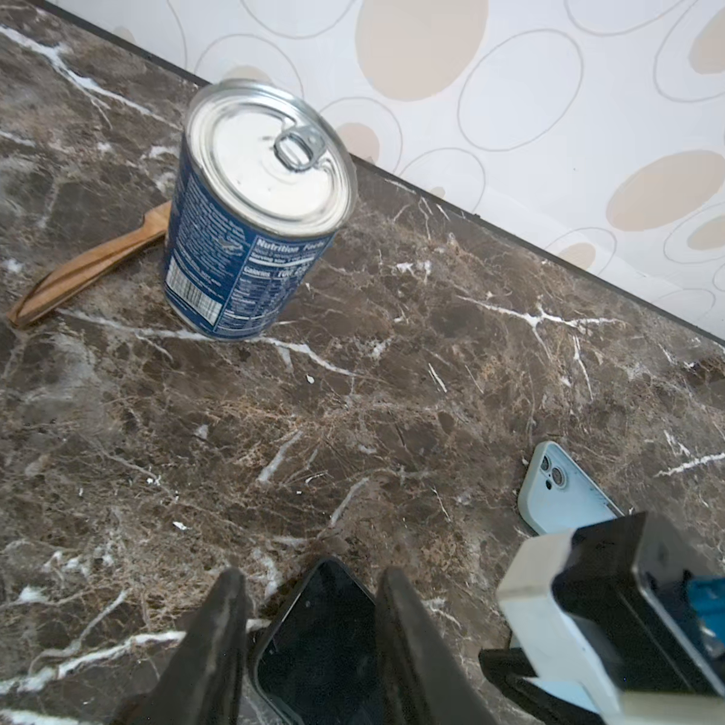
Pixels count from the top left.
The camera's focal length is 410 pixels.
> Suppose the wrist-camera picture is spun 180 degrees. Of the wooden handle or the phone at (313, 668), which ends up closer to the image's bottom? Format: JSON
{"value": "the wooden handle"}
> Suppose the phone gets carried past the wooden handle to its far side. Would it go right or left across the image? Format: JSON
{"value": "left"}
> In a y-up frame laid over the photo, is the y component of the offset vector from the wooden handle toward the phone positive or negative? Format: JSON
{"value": "negative"}
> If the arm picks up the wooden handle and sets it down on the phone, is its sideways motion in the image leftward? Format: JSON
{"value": "no"}
